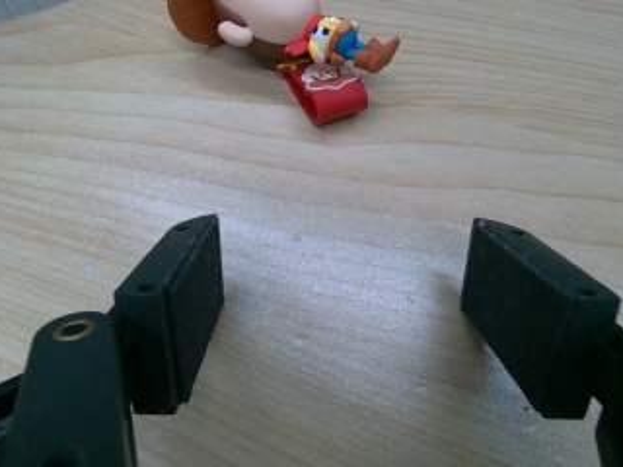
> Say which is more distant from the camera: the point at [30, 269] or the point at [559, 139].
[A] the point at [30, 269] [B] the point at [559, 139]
B
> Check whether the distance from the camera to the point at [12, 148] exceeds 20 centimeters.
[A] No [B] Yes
A
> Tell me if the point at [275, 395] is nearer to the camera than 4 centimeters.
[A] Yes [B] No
B
